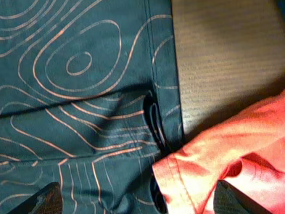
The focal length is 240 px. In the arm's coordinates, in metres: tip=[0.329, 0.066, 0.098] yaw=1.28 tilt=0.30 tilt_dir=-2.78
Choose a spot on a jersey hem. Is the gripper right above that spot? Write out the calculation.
Jersey hem: pixel (52, 93)
Spot straight below the gripper: (160, 130)
Error right in the image ~ -0.100 m
Error up in the image ~ 0.030 m
Image right, in the arm's axes = (cos(yaw), sin(yaw)) = (cos(1.28), sin(1.28)) = (0.287, 0.958)
Image up, in the arm's axes = (-sin(yaw), cos(yaw)) = (-0.958, 0.287)
Move = error right * image right + error up * image up = -0.100 * (0.287, 0.958) + 0.030 * (-0.958, 0.287) = (-0.057, -0.087) m
Goal = tip + move = (0.329, 0.066) + (-0.057, -0.087) = (0.272, -0.021) m
Distance to move = sqrt((-0.057)**2 + (-0.087)**2) = 0.104 m
Lined up (within 0.02 m)? 0.104 >= 0.02, so no
